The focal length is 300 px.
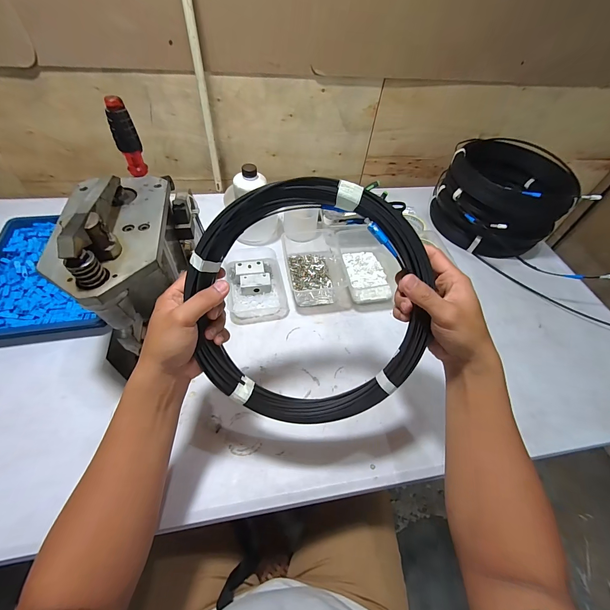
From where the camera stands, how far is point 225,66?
706 mm

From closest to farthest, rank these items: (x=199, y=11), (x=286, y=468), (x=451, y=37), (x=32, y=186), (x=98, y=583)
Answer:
(x=98, y=583) → (x=286, y=468) → (x=199, y=11) → (x=451, y=37) → (x=32, y=186)

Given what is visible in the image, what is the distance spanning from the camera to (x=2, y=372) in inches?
19.35

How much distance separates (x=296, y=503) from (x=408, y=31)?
3.296 ft

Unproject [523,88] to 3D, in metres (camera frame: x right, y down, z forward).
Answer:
(0.618, -0.613, 0.843)

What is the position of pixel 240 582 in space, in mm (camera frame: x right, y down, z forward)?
(-100, 429, 455)

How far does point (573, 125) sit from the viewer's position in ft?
3.135

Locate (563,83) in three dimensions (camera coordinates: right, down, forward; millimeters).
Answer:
(733, -626, 843)

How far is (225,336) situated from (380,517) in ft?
1.487

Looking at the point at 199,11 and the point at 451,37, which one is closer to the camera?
the point at 199,11

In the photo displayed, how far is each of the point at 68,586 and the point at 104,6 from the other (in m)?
0.928

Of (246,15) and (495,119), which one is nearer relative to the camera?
(246,15)

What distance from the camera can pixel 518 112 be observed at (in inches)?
35.38

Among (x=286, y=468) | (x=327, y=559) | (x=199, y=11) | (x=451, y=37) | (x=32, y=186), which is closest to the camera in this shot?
(x=286, y=468)

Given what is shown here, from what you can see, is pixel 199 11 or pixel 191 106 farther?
pixel 191 106

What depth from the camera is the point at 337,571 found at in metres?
0.468

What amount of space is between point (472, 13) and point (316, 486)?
41.31 inches

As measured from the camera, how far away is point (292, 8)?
2.108 feet

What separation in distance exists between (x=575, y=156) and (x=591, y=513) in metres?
1.237

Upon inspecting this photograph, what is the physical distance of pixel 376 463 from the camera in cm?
44.3

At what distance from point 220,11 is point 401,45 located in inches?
16.73

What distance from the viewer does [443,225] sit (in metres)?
0.799

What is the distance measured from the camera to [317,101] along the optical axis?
79.4 cm
